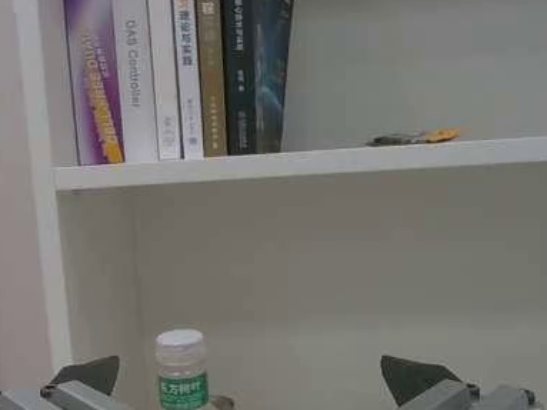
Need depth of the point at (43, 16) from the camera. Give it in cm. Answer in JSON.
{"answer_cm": 44.1}
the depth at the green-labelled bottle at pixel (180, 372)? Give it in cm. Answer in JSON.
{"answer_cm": 43.6}
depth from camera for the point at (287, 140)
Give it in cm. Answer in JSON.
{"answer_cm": 67.7}
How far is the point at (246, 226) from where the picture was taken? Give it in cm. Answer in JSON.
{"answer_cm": 68.2}
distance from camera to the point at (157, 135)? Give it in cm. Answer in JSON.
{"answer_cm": 49.0}
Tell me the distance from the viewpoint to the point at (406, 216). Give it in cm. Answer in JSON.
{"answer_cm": 68.2}
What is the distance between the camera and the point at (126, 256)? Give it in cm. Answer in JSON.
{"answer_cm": 64.1}
